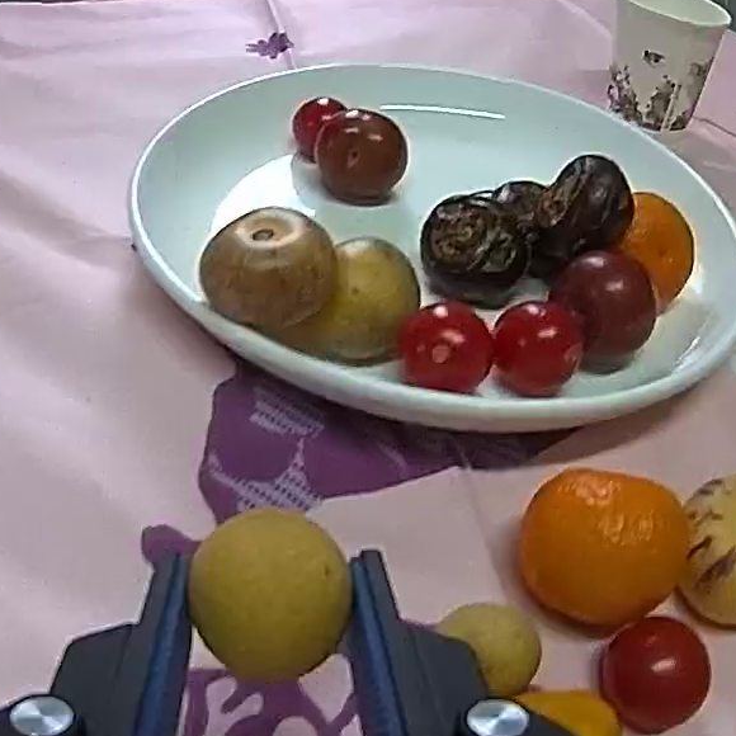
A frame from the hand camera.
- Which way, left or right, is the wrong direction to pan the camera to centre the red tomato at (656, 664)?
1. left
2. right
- 1. left
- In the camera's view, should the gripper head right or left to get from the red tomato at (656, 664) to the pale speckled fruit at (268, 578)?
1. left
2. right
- 1. left
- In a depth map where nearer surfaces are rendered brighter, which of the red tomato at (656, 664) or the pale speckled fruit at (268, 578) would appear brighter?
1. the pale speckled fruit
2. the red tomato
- 1. the pale speckled fruit
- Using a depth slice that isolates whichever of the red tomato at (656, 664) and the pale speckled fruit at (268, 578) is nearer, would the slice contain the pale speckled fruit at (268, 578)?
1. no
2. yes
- 2. yes
